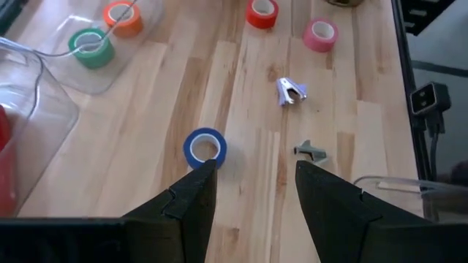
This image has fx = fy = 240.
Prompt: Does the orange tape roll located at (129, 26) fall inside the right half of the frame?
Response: no

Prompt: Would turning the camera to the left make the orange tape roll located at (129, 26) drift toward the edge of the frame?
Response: no

